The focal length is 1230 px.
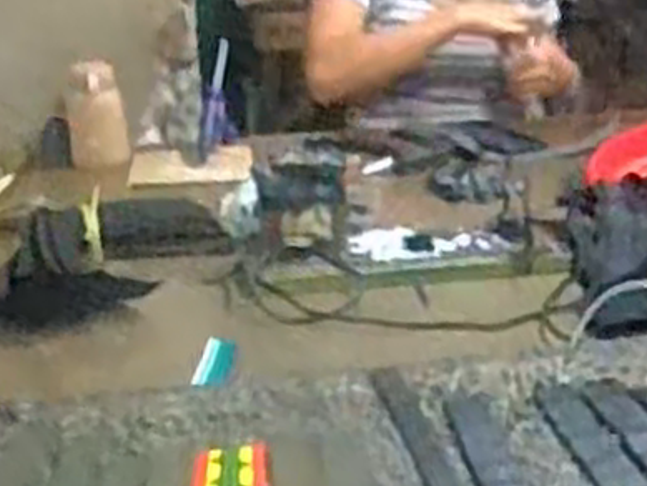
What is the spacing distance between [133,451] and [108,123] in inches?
43.29

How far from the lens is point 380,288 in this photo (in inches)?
51.09

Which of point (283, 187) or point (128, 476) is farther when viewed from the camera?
point (283, 187)

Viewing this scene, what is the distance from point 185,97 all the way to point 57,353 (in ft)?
2.73

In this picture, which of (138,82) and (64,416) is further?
(138,82)

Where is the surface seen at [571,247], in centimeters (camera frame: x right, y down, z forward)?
(26.9, 0.4, 133.1)

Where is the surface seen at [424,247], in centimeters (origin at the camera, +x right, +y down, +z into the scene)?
(11.3, 0.5, 136.6)

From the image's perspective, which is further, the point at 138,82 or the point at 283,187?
the point at 138,82

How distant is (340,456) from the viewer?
74.1 centimetres

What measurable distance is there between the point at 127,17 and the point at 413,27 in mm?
436

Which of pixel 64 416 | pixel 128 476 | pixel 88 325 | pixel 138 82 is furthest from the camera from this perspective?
pixel 138 82

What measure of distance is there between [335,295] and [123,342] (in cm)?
22.5

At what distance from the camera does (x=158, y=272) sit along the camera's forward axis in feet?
4.49

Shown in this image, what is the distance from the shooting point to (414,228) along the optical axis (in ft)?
4.58

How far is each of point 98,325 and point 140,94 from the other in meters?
0.71

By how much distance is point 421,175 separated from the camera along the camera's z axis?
168.5cm

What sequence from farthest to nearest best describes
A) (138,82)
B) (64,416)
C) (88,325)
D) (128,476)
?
(138,82) → (88,325) → (64,416) → (128,476)

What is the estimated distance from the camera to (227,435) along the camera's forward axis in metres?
0.80

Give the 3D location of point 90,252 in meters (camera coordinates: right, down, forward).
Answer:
(-0.266, 0.011, 1.429)

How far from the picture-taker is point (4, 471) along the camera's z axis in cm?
78.6

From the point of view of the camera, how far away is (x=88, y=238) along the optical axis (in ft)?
4.67

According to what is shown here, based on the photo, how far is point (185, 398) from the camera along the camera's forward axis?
887mm

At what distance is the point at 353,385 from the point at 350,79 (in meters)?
1.10
